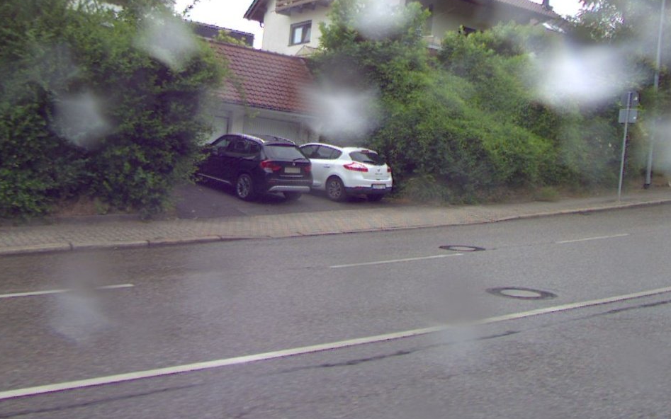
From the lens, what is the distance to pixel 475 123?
2113 cm

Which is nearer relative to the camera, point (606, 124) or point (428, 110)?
point (428, 110)

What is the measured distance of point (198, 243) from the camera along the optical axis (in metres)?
11.6

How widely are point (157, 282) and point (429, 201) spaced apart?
8626 mm

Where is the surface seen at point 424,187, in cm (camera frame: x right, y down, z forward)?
(243, -62, 2024)

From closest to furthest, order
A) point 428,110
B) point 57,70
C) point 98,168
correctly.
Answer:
point 57,70, point 98,168, point 428,110

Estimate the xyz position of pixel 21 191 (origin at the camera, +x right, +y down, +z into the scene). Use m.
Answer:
(-5.66, -0.30, 11.94)

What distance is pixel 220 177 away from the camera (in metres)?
18.0

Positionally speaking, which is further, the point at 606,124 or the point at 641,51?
the point at 641,51

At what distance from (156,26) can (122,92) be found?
1474mm

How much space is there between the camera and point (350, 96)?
70.3ft

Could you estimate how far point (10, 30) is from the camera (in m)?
10.4

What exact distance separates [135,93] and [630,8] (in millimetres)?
24901

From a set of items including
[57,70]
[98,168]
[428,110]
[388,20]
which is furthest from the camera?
[388,20]

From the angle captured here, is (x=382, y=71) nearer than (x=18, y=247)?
No

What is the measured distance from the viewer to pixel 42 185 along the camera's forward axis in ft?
41.9

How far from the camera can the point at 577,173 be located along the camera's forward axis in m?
26.5

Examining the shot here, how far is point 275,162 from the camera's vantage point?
17362 millimetres

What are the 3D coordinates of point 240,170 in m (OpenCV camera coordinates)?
(-2.39, -0.94, 17.29)

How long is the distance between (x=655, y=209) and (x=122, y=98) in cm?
1562

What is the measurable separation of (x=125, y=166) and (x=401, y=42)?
1179 cm

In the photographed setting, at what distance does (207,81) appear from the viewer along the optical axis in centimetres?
1374

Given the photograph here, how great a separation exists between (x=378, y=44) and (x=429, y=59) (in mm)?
4848
